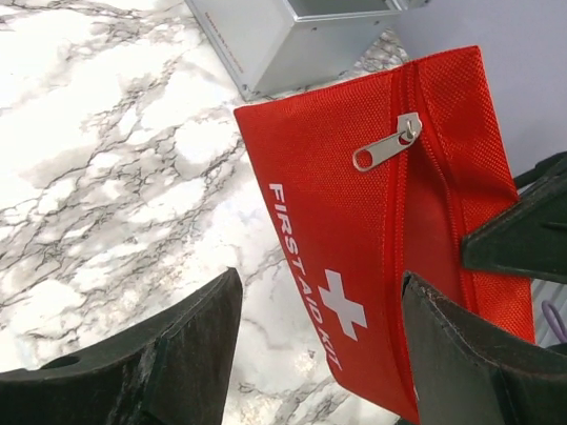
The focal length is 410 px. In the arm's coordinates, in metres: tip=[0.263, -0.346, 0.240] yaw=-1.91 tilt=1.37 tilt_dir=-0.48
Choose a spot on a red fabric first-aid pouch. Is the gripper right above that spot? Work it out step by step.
Red fabric first-aid pouch: at (381, 167)
Going straight down, the gripper lands at: (176, 361)
Gap right in the image ≈ 0.012 m
Gap up in the image ≈ 0.039 m
Image right, in the arm's axes = (cos(yaw), sin(yaw)) = (cos(-1.91), sin(-1.91)) = (-0.333, -0.943)
Image up, in the arm's axes = (-sin(yaw), cos(yaw)) = (0.943, -0.333)
Move = gap right · image right + gap up · image up = 0.012 · (-0.333, -0.943) + 0.039 · (0.943, -0.333) = (0.033, -0.024) m
Goal = tip + move = (0.263, -0.346) + (0.033, -0.024) = (0.296, -0.370) m
Distance to move = √(0.033² + (-0.024)²) = 0.041 m
Lined up (within 0.02 m)? 0.041 ≥ 0.02, so no
